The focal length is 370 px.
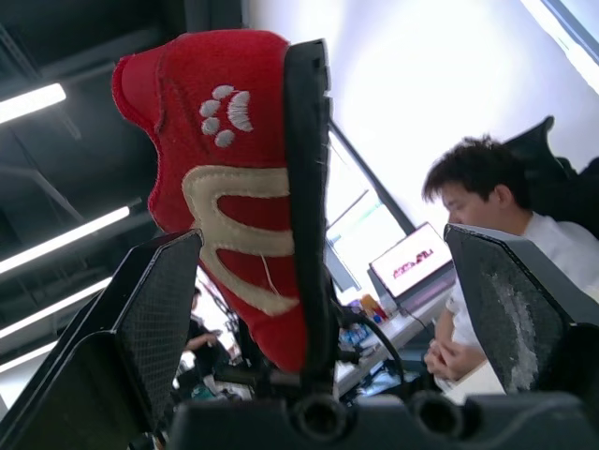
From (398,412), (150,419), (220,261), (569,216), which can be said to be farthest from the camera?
(569,216)

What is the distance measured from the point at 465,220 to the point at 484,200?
63 mm

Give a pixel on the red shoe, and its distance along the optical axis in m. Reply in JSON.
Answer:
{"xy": [243, 188], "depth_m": 0.129}

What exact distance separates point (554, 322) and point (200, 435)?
0.06 meters

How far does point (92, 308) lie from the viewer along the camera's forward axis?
0.06 metres

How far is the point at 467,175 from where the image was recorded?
33.65 inches

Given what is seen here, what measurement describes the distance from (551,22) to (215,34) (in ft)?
3.85

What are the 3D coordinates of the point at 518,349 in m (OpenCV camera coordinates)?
(0.044, 0.025, 0.073)

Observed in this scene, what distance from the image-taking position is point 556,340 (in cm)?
6.1

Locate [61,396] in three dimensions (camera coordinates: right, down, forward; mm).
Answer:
(-36, 26, 54)

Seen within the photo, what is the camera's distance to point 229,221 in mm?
138

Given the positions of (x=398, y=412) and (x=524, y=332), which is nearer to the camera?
(x=398, y=412)

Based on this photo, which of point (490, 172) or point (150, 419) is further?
point (490, 172)

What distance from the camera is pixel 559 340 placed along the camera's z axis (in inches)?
2.38

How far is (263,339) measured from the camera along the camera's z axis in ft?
0.56

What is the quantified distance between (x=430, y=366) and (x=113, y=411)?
94.8 centimetres

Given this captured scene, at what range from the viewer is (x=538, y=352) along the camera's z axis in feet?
0.22

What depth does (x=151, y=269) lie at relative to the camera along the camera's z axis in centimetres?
7.3
